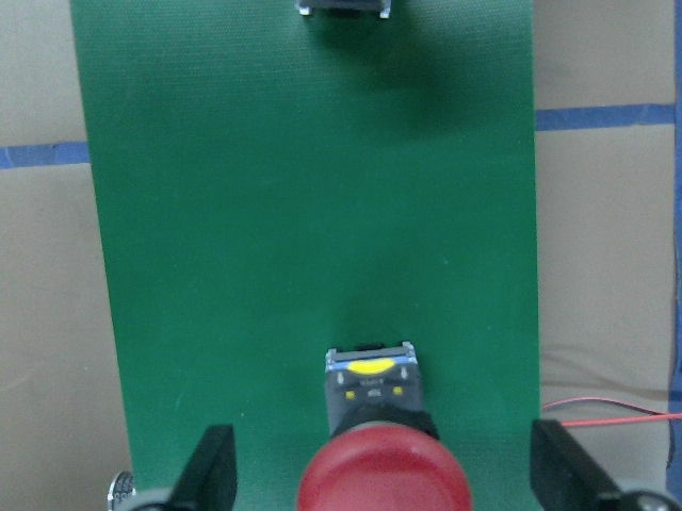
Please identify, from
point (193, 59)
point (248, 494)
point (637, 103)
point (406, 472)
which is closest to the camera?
point (406, 472)

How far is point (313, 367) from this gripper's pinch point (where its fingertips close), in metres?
0.032

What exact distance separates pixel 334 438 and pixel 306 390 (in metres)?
0.035

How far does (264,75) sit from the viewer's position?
161 mm

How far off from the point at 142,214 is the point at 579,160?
19.6cm

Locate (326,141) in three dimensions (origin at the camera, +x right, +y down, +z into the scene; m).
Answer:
(-0.005, -0.039, 0.164)

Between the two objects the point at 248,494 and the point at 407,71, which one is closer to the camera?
the point at 407,71

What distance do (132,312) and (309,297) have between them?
0.061m

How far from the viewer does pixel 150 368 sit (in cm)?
17.4

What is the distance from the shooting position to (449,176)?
0.165 metres

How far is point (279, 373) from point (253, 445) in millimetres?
29

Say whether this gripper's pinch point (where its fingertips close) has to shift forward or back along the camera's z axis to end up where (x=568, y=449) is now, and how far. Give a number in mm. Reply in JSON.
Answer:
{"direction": "back", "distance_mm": 36}

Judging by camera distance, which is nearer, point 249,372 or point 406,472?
point 406,472

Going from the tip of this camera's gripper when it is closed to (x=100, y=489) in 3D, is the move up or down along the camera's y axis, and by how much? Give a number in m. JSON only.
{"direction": "down", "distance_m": 0.065}

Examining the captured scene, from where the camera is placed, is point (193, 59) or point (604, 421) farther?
point (604, 421)

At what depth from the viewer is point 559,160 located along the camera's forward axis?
236 mm

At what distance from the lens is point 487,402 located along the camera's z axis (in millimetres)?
176

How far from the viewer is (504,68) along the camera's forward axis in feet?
0.523

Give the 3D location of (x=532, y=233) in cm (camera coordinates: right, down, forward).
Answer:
(6.4, -0.8, 16.6)

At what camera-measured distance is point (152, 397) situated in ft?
0.575

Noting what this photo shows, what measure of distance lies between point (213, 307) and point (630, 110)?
21.0 centimetres

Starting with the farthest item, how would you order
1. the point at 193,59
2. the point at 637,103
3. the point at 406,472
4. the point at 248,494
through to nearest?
1. the point at 637,103
2. the point at 248,494
3. the point at 193,59
4. the point at 406,472

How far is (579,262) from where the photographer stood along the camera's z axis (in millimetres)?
242

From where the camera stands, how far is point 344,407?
0.158 meters

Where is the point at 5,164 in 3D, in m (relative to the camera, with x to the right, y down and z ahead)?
(-0.162, -0.045, 0.237)

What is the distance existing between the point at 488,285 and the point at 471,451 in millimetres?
61

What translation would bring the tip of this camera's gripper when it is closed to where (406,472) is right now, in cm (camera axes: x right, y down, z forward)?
(0.4, -0.3, -3.4)
